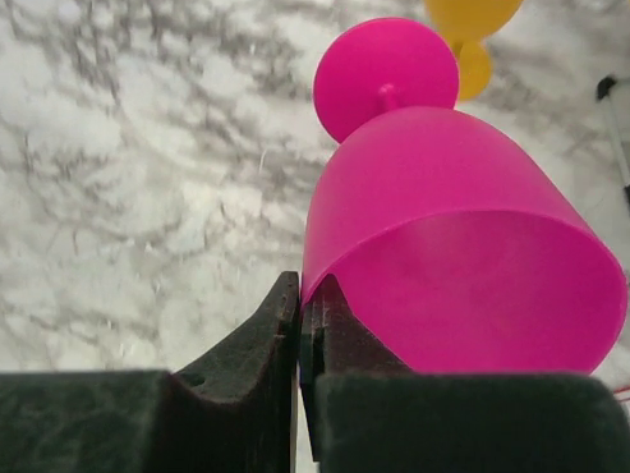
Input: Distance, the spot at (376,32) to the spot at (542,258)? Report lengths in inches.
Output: About 5.4 inches.
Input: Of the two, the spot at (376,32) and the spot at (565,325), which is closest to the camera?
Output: The spot at (565,325).
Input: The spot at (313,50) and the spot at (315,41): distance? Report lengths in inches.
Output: About 0.4 inches.
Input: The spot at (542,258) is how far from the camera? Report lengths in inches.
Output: About 6.1 inches.
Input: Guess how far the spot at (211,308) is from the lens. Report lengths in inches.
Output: About 17.9 inches.
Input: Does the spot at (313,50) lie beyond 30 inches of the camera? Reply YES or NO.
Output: NO.
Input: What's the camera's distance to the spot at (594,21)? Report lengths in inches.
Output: About 18.5 inches.
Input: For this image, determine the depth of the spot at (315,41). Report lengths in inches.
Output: About 19.7 inches.
